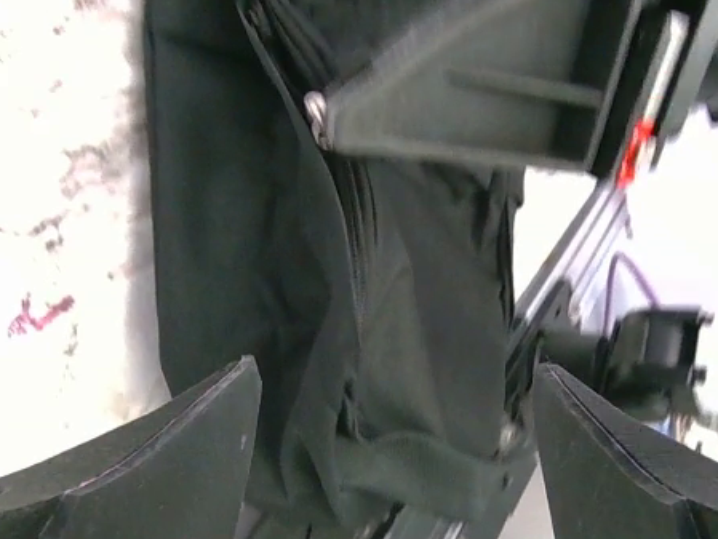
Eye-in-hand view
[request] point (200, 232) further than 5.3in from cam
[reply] yes
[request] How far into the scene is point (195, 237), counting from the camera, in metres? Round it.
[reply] 0.27m
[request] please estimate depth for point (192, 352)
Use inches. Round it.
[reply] 10in
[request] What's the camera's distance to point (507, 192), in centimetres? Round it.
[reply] 46cm
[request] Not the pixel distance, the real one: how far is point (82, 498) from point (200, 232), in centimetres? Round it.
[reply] 20cm
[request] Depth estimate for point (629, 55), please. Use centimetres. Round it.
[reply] 18cm
